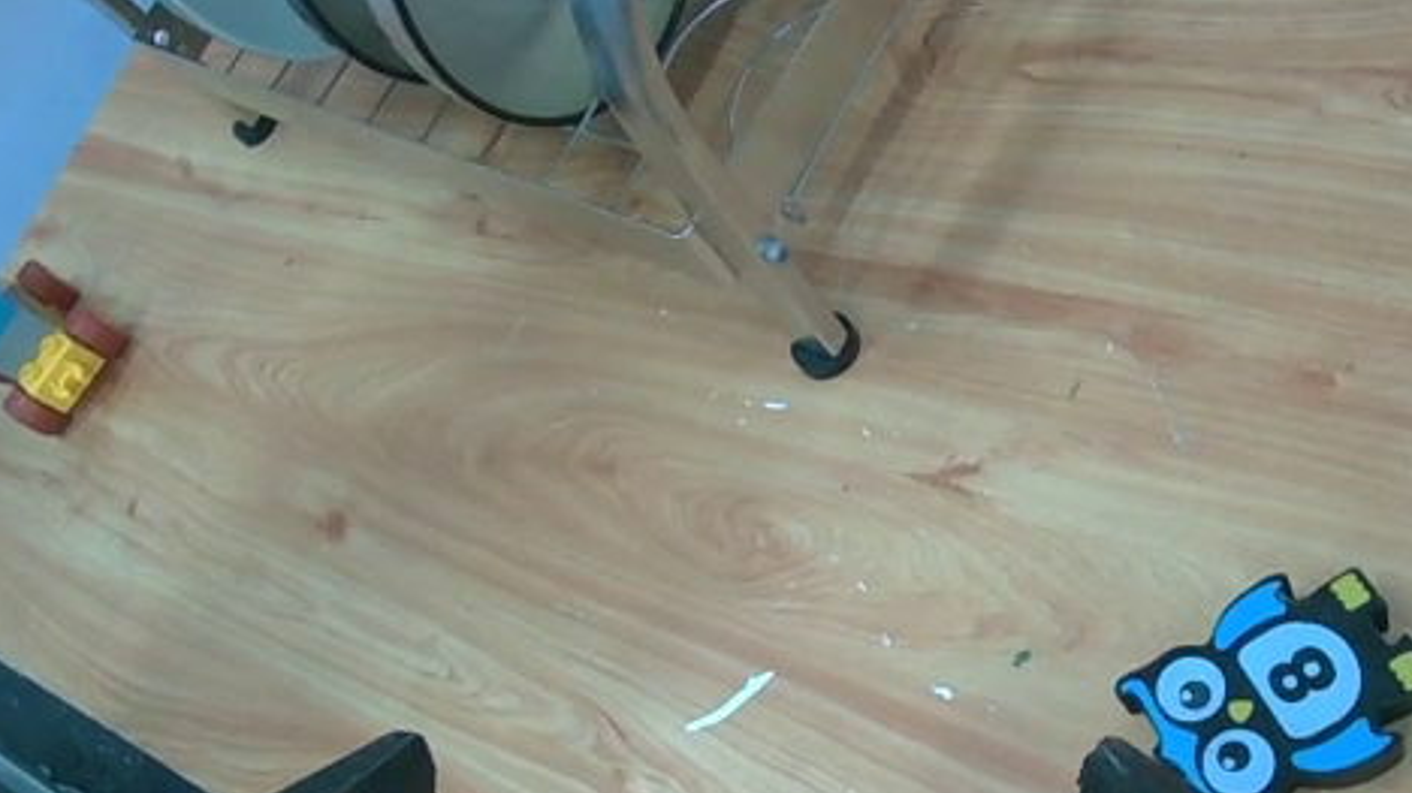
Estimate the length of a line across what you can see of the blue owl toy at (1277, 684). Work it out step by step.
Physical size ≈ 5.3 cm
Edge pixels: (1225, 610), (1346, 782)
Apparent size = sqrt((1346 - 1225)^2 + (782 - 610)^2) = 210 px
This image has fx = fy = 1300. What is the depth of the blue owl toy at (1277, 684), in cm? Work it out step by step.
Distance = focal length * physical size / apparent size = 1300 * 5.3 / 210 = 32.8 cm
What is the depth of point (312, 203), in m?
0.609
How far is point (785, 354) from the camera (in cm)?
45.7
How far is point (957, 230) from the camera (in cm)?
44.3
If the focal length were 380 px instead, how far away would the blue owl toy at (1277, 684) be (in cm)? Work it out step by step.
Distance = focal length * physical size / apparent size = 380 * 5.3 / 210 = 9.6 cm
